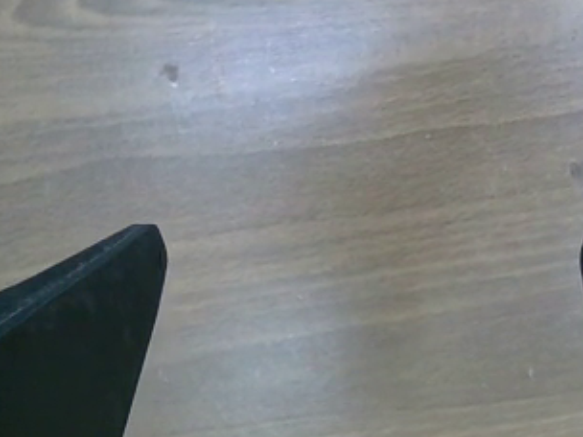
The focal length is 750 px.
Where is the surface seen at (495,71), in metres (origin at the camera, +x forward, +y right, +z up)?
(0.258, 0.072, 0.052)

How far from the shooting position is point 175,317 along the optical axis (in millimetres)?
289

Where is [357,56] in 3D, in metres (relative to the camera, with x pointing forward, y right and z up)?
(0.263, 0.023, 0.058)

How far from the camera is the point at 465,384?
280 mm

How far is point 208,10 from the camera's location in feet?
0.875

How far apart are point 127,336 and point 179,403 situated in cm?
16.2

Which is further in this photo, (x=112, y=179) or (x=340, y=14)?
(x=112, y=179)

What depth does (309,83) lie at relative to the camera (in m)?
0.267

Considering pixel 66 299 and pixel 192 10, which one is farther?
pixel 192 10

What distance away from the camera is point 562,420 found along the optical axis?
0.911ft

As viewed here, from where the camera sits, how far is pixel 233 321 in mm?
287

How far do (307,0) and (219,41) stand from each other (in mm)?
34

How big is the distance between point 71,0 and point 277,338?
14.2 cm

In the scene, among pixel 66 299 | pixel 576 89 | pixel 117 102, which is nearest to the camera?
pixel 66 299

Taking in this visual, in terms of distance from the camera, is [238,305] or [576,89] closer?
[576,89]

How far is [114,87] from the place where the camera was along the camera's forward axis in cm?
27.6

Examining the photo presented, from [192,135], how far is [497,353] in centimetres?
13.7

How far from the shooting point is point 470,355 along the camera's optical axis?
0.278m

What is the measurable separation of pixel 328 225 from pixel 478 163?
0.059 meters

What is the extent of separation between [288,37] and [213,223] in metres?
0.072

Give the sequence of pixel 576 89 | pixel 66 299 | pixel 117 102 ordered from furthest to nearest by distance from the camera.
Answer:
pixel 117 102 > pixel 576 89 > pixel 66 299

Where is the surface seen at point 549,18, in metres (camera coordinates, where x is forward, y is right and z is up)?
(0.252, 0.091, 0.071)

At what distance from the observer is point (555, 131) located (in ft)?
0.849
